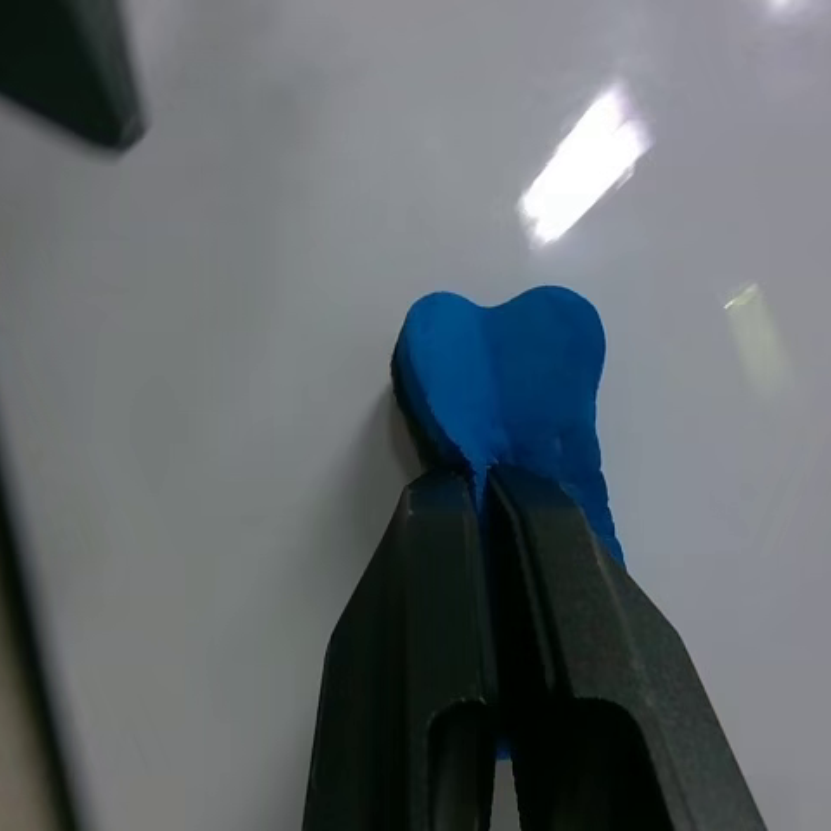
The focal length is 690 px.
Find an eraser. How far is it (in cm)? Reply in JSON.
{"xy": [501, 371], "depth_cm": 11.2}
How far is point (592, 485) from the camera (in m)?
0.105
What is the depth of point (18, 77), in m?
0.083
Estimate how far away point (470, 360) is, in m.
0.112
